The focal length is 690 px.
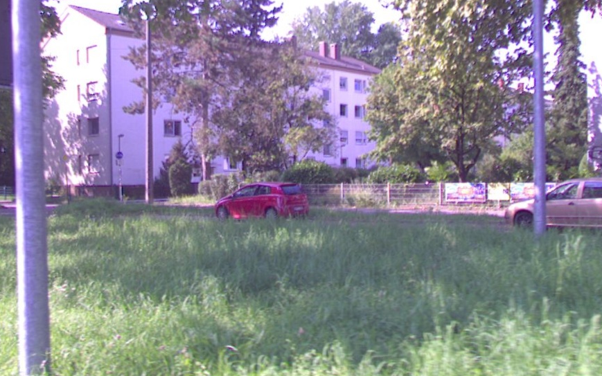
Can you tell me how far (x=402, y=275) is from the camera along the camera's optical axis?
682cm

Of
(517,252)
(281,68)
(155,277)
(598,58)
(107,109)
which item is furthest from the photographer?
(107,109)

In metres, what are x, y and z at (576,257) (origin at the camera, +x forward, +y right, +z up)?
(7.11, 2.84, -0.70)

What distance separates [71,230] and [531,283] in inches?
430

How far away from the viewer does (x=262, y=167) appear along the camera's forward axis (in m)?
39.2

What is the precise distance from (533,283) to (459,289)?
2.98ft

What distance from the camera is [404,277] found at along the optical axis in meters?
6.45

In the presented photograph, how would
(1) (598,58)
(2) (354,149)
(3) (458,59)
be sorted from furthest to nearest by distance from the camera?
(2) (354,149), (1) (598,58), (3) (458,59)

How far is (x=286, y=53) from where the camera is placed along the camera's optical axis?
37164 millimetres

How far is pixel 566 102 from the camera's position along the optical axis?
160ft

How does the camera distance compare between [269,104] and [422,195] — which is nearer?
[422,195]

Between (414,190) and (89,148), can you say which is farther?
(89,148)

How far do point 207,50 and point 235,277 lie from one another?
3127 centimetres

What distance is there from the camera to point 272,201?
80.3ft

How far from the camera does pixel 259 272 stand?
6.63m

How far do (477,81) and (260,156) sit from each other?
12784mm

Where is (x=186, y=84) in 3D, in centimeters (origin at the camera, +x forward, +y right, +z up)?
(3633, -605, 532)

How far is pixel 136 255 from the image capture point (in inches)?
382

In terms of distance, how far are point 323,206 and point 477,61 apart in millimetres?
10224

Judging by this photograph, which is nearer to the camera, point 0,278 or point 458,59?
point 0,278

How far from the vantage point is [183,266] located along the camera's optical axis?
8244 mm

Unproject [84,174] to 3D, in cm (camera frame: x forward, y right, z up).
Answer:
(5452, -1703, 102)

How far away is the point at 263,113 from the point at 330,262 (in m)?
28.3
